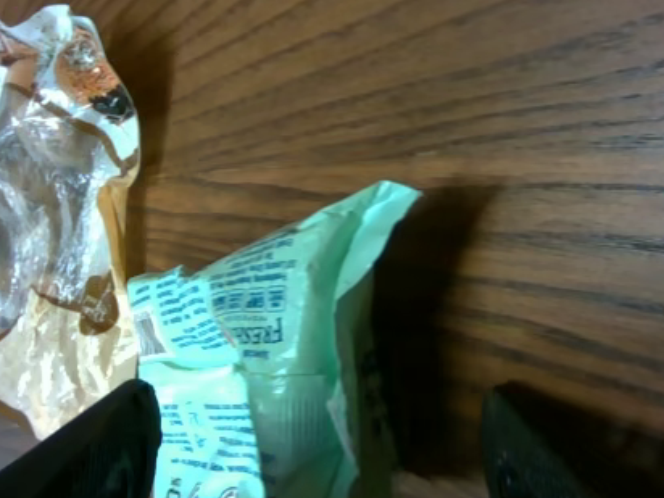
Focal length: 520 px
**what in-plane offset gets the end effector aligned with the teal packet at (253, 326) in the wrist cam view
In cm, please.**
left: 1.2; up: 1.6

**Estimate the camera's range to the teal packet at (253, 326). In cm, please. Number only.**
9.0

